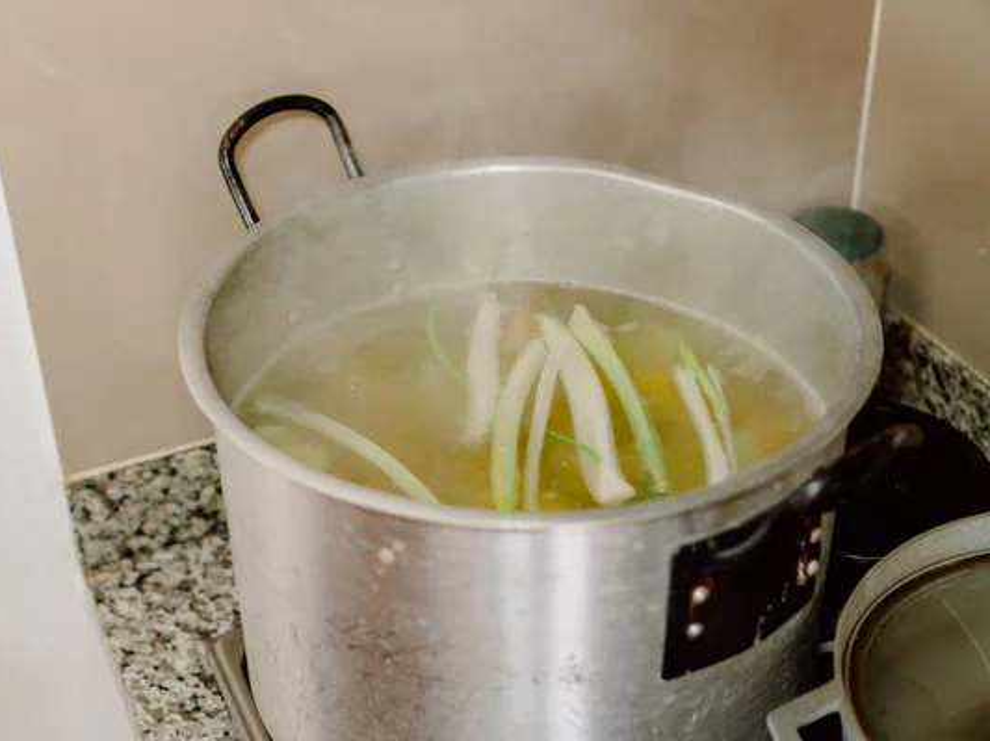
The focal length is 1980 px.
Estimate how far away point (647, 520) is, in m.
0.867
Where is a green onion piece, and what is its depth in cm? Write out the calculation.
Location: (625, 398)
Edges: (578, 305), (667, 493)
Apparent size = sqrt((667 - 578)^2 + (493 - 305)^2) = 208 px
True size ≈ 11.4 cm
Distance = focal length * true size / apparent size = 1980 * 11.4 / 208 = 108.5 cm
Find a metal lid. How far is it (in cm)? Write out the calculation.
Location: (844, 231)
Edges: (797, 214), (881, 246)
Apparent size = sqrt((881 - 797)^2 + (246 - 214)^2) = 90 px
True size ≈ 5.7 cm
Distance = focal length * true size / apparent size = 1980 * 5.7 / 90 = 125.4 cm
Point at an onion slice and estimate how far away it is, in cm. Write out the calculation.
Location: (587, 415)
Edges: (554, 318), (617, 502)
Apparent size = sqrt((617 - 554)^2 + (502 - 318)^2) = 194 px
True size ≈ 10.5 cm
Distance = focal length * true size / apparent size = 1980 * 10.5 / 194 = 107.2 cm
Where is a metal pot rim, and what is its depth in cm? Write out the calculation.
Location: (491, 519)
Edges: (179, 351), (875, 379)
Apparent size = sqrt((875 - 179)^2 + (379 - 351)^2) = 697 px
True size ≈ 32.1 cm
Distance = focal length * true size / apparent size = 1980 * 32.1 / 697 = 91.2 cm
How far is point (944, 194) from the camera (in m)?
1.231
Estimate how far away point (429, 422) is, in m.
1.074
